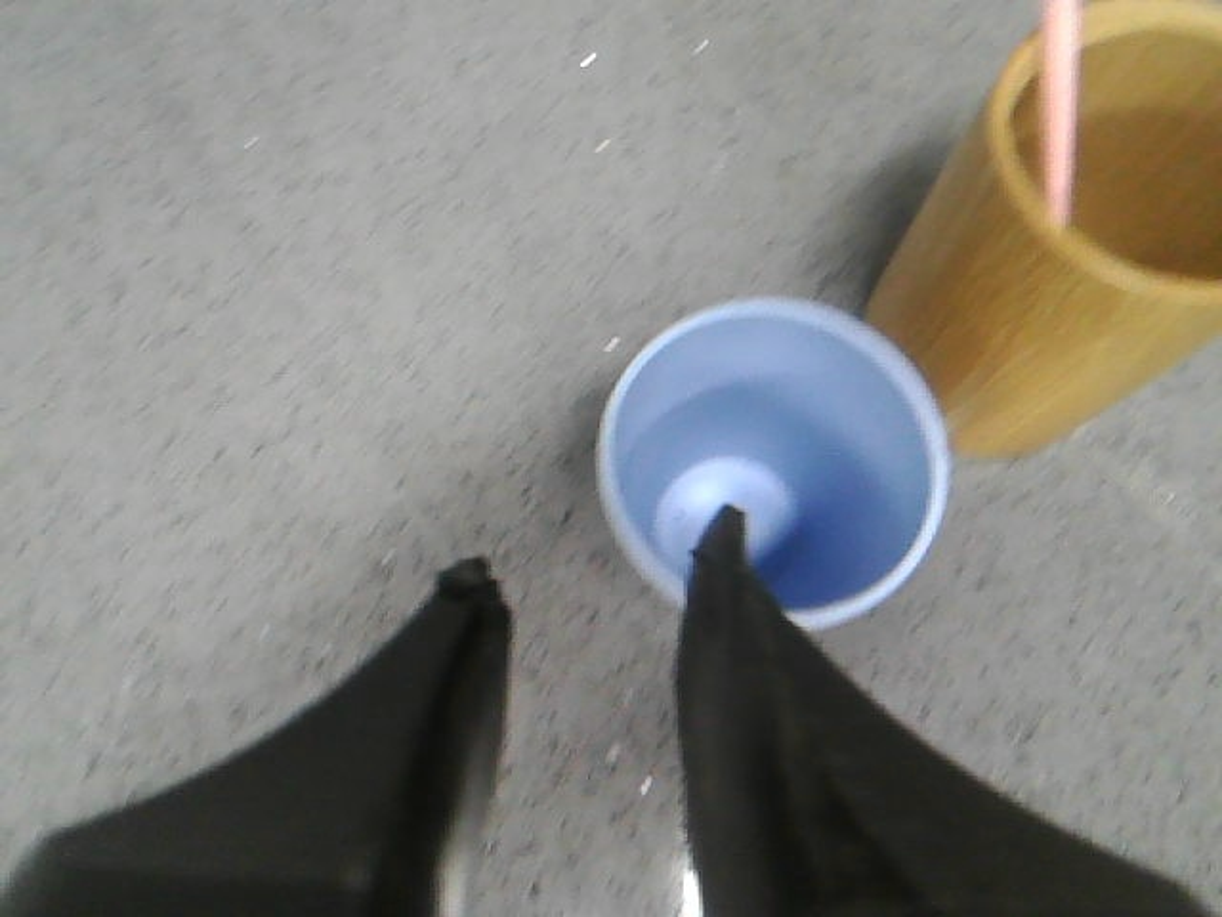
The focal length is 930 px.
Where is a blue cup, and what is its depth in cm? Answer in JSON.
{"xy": [774, 409], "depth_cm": 25.7}
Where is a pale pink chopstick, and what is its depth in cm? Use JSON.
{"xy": [1058, 172], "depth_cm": 21.7}
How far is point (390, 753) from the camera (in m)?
0.075
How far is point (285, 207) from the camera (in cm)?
35.1
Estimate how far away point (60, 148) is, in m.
0.361
